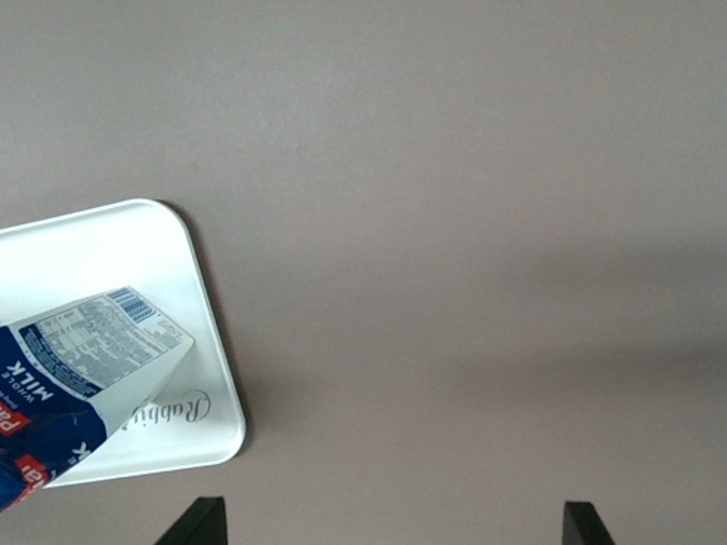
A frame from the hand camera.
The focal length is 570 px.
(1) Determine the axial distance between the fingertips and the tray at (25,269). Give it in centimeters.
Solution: ~30.8cm
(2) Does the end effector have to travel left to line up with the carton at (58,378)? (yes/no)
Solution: Yes
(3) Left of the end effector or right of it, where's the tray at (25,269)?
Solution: Left
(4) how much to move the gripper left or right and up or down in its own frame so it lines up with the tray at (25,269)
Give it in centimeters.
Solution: Left by 32.2cm, up by 5.6cm
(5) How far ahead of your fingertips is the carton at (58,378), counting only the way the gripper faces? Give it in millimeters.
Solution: ~196mm
